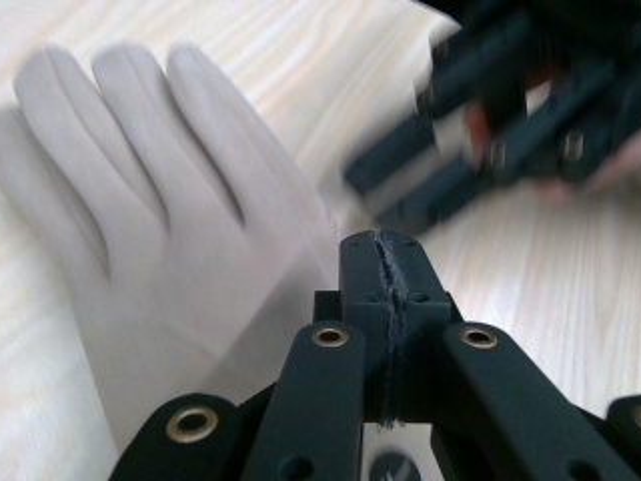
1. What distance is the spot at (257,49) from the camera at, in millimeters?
249
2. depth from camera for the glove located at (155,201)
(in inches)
6.7
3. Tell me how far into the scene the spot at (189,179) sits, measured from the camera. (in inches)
6.9
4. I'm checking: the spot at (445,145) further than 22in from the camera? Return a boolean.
False
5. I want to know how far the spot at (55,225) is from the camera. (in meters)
0.154
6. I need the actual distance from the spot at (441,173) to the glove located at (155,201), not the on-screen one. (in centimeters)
10.9
